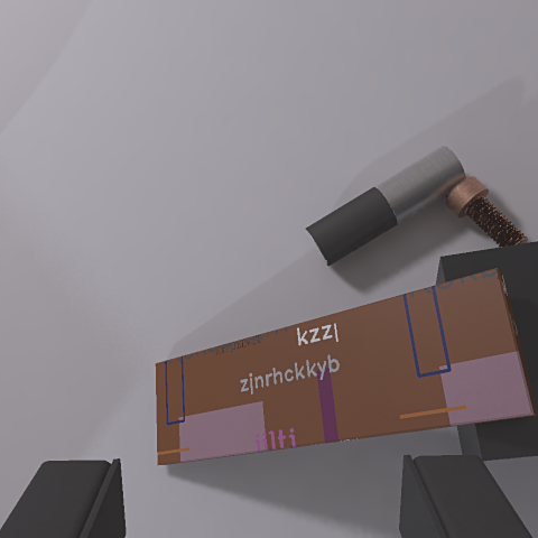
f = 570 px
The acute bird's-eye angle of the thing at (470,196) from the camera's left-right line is 54°.
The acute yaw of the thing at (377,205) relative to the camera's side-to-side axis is 29°.
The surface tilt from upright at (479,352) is 65°.
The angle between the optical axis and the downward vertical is 23°.
